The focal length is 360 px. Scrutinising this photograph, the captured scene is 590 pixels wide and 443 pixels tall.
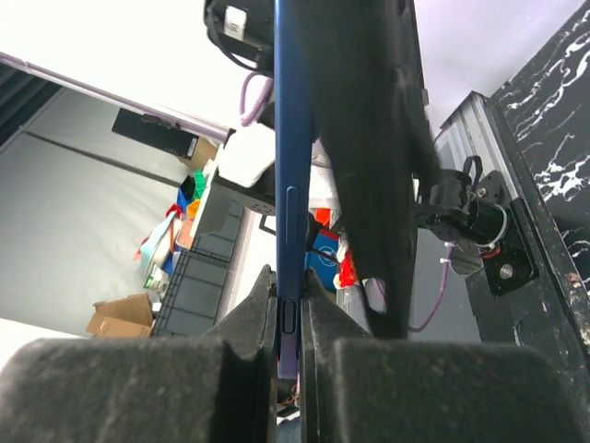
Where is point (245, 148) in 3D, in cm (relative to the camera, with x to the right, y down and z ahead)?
(-6.0, -9.3, 43.8)

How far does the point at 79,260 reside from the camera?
2.487 meters

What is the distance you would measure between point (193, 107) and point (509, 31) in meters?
0.606

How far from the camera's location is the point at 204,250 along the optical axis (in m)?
2.535

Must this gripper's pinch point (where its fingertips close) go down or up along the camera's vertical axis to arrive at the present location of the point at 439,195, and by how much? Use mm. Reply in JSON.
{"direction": "up", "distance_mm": 59}

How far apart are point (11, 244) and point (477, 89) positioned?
2.852 m

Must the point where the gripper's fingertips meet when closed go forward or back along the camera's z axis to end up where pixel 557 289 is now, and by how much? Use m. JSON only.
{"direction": "forward", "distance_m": 0.268}

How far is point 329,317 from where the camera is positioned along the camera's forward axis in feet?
0.297

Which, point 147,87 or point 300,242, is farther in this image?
point 147,87

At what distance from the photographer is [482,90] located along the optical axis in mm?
685

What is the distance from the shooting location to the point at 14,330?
6.682ft

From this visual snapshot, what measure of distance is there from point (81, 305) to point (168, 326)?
0.652 metres

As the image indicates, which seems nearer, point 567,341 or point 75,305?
point 567,341

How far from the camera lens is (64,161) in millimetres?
2880

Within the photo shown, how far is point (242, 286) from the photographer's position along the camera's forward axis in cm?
252.0

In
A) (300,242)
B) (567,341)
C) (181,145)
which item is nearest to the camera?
(300,242)

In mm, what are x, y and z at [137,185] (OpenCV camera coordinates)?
(-1315, -327, 3003)

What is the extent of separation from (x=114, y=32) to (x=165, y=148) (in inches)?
12.50

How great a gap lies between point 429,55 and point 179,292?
2.057m

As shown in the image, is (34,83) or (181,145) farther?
(34,83)

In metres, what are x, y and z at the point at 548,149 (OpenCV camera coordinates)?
(0.346, -0.104, 0.489)

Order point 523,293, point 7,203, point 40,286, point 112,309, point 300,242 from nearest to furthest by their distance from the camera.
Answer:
point 300,242
point 523,293
point 112,309
point 40,286
point 7,203

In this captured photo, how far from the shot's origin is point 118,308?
7.090 ft

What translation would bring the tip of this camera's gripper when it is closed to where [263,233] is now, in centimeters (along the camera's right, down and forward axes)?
(-25.0, 4.9, 268.2)

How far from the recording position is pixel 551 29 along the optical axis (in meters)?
0.557

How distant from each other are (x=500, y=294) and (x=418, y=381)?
53.5cm

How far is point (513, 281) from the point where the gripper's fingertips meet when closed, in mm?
438
